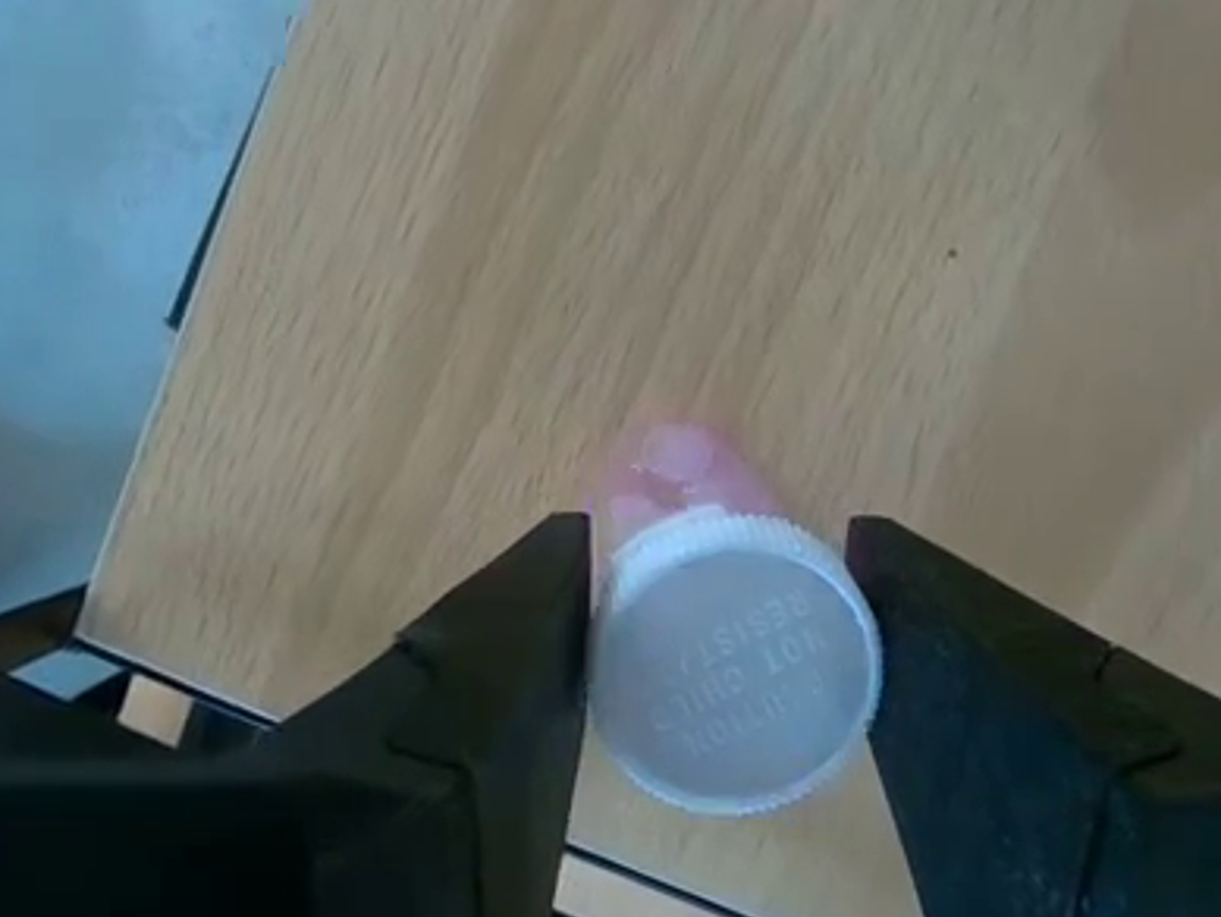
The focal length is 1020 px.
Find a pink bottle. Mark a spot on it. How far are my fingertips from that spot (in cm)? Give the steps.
Where the fingertips would meet: at (737, 567), depth ≈ 11.0 cm
Pink bottle: at (729, 661), depth ≈ 8.9 cm
Forward = object depth - fingertip depth = 8.9 - 11.0 = -2.1 cm
Right of the fingertips ≈ -0.3 cm
Down from the fingertips ≈ 0.5 cm
Distance = √(forward² + right² + down²) = √((-2.1)² + (-0.3)² + 0.5²) = 2.2 cm
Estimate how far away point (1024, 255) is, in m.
0.15
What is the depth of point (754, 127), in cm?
15.0
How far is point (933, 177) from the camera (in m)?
0.15
